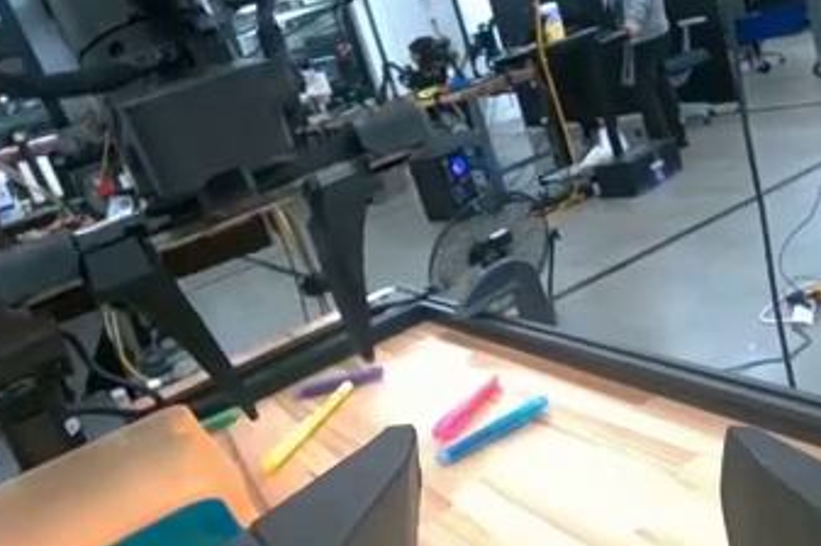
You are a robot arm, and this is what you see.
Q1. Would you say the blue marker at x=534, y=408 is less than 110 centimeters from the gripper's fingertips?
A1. yes

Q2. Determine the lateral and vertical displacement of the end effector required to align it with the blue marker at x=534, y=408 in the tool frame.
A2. 1.2 centimeters right; 19.1 centimeters down

